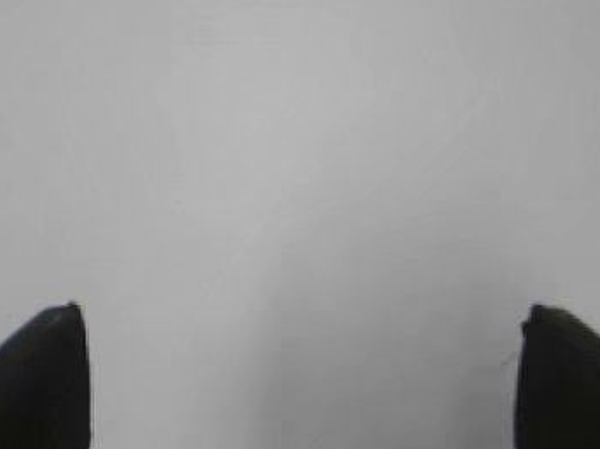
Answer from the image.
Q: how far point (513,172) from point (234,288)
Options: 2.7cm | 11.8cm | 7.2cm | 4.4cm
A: 11.8cm
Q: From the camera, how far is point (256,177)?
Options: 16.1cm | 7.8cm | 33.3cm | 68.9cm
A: 33.3cm
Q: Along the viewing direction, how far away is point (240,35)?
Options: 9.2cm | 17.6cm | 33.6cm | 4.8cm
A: 33.6cm
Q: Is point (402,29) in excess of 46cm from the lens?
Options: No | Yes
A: No
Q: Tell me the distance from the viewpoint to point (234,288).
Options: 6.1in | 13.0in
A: 13.0in
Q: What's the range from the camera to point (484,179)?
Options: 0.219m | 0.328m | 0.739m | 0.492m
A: 0.328m
